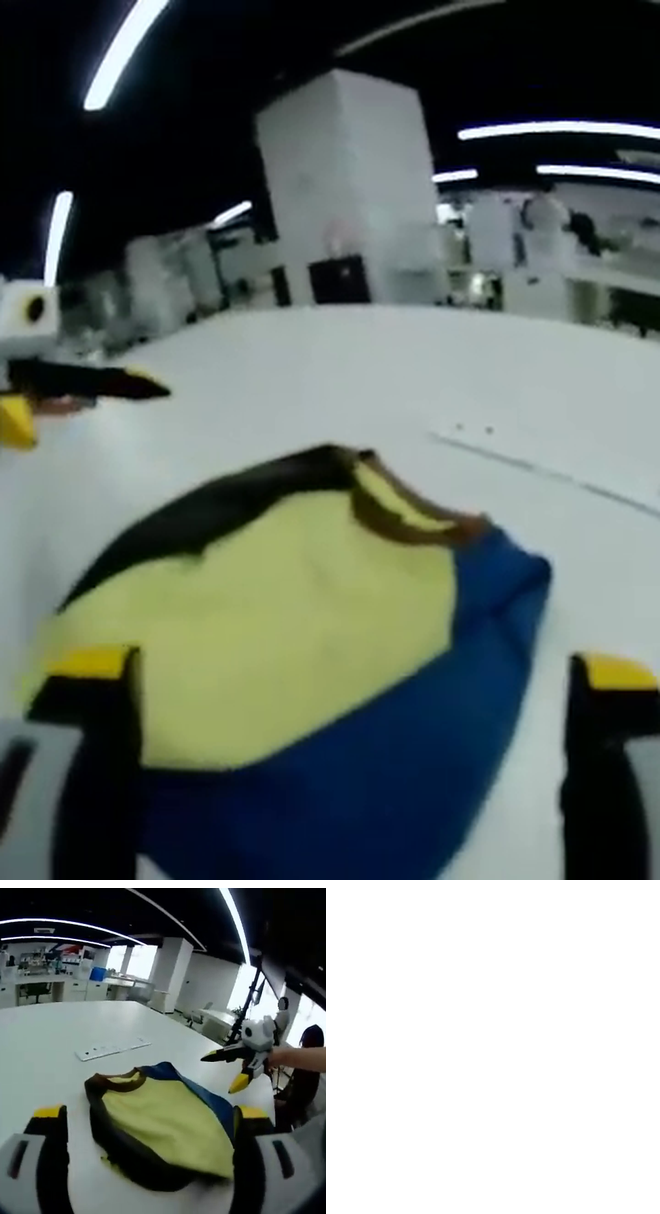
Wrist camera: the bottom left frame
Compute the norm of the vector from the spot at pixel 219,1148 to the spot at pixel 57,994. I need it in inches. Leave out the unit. 107.1
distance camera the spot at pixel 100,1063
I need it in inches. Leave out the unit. 14.3
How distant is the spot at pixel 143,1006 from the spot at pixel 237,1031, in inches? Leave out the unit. 29.9
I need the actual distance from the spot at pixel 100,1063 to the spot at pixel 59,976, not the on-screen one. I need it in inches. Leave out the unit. 110.1
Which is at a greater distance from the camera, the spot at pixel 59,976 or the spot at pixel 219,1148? spot at pixel 59,976
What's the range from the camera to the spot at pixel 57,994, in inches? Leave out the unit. 70.9
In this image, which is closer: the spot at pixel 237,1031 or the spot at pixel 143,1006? spot at pixel 237,1031
